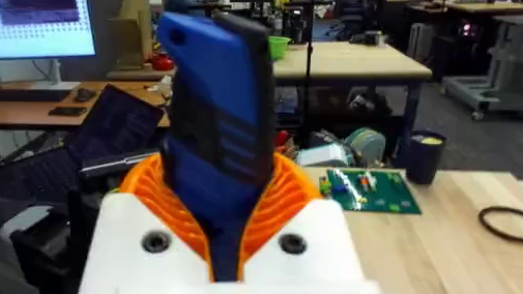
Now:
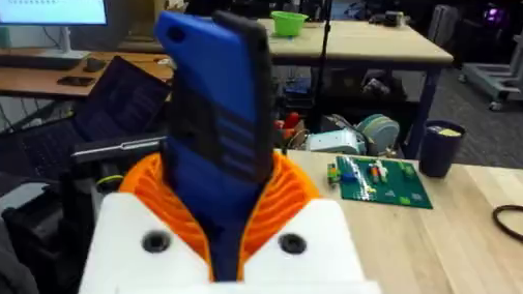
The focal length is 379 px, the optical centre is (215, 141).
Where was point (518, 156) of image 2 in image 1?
[502, 163]
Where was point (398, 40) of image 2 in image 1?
[378, 58]
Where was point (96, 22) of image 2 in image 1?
[85, 53]
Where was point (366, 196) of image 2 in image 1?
[357, 205]
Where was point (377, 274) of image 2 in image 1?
[375, 276]
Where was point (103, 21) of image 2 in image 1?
[91, 52]
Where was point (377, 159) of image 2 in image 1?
[366, 171]
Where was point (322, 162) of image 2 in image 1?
[314, 175]
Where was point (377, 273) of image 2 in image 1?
[374, 275]
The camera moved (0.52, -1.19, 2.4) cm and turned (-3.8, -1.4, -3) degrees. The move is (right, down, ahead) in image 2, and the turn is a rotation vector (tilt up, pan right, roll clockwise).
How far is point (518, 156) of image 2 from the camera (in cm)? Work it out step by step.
Match in image 1: (502, 163)
Lens distortion: small
Without the rotation = (502, 163) rotated by (3.8, 1.4, 3) degrees = (515, 153)
Parallax in x = 515 - 518 = -3 px, too small to triangulate
Estimated depth ≈ 249.2 cm
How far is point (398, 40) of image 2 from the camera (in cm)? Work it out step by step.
Match in image 1: (378, 58)
Lens distortion: small
Without the rotation = (378, 58) rotated by (3.8, 1.4, 3) degrees = (397, 39)
Parallax in x = 397 - 398 = -1 px, too small to triangulate
Estimated depth ≈ 222.3 cm
